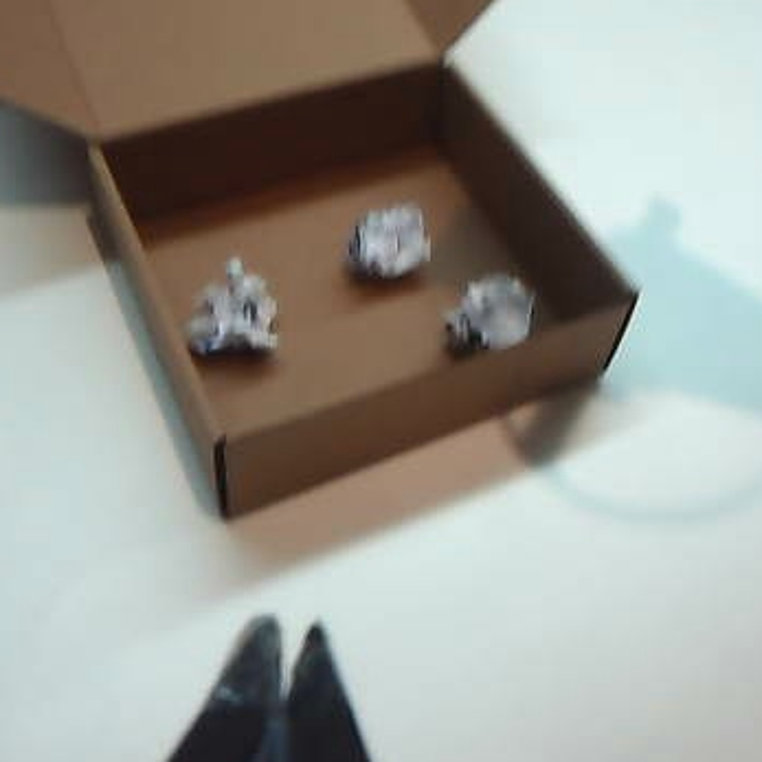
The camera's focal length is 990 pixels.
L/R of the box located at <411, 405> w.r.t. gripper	right
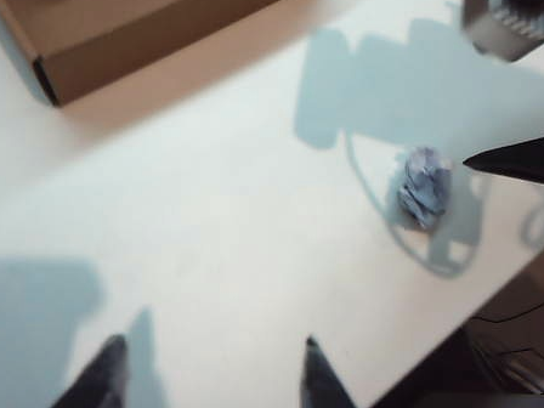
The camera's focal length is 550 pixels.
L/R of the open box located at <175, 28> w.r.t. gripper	left
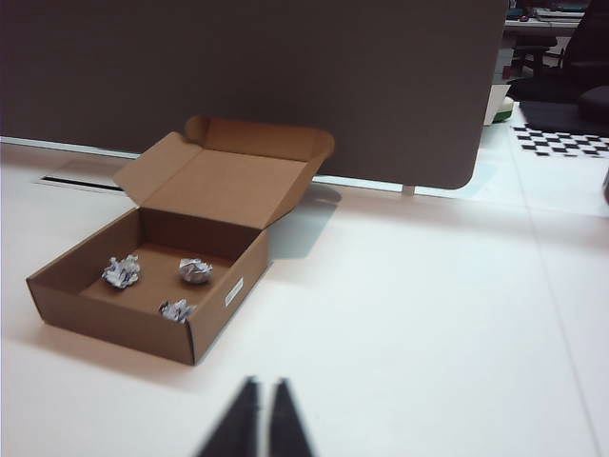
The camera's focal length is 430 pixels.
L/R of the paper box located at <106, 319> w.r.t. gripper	left
